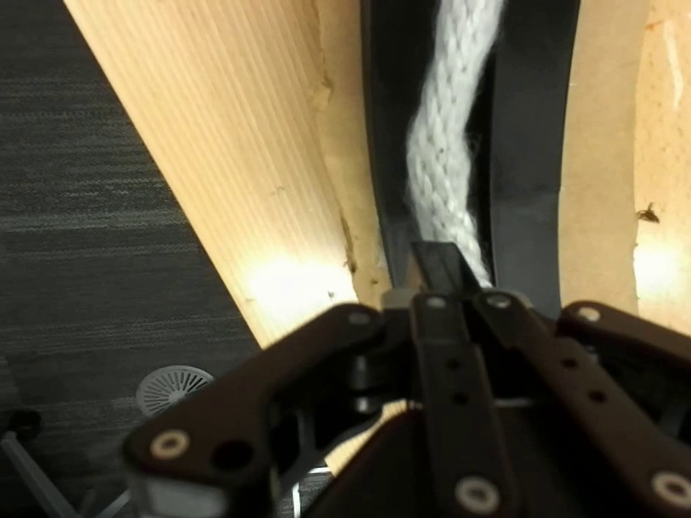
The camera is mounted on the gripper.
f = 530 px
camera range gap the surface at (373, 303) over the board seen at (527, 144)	39 millimetres
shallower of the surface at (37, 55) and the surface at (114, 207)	the surface at (37, 55)
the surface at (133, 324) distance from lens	1346 millimetres
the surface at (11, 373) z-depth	1364 millimetres
